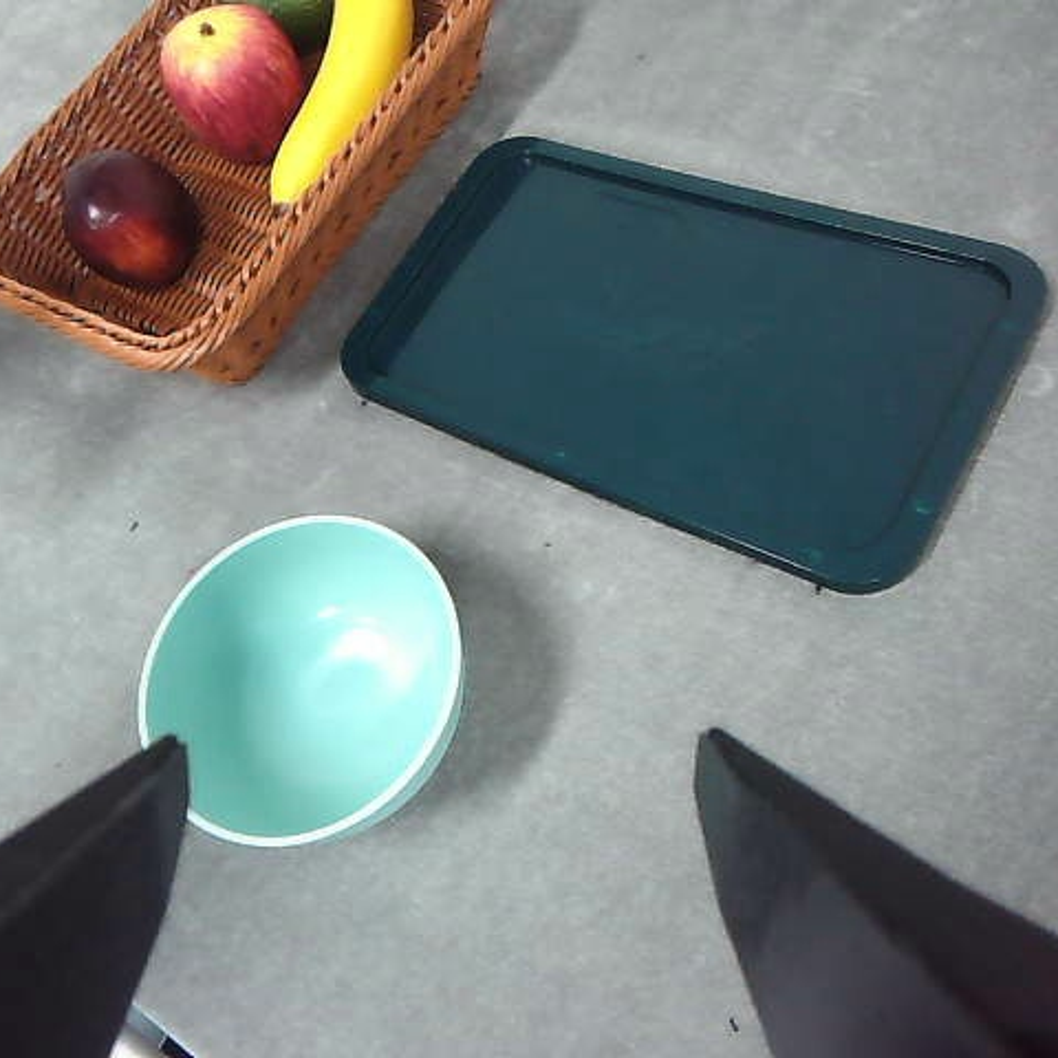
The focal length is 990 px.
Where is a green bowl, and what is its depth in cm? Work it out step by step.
Pixel: (303, 666)
Edges: (300, 519), (300, 843)
Size in the image = 843 - 519 = 324 px
Physical size ≈ 12.2 cm
Depth = focal length · physical size / size in the image = 990 · 12.2 / 324 = 37.3 cm
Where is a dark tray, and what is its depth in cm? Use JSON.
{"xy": [768, 373], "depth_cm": 40.7}
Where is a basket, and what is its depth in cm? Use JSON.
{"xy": [219, 320], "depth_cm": 42.6}
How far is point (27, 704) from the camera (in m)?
0.435
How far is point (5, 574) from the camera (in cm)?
47.3
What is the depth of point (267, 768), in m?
0.386
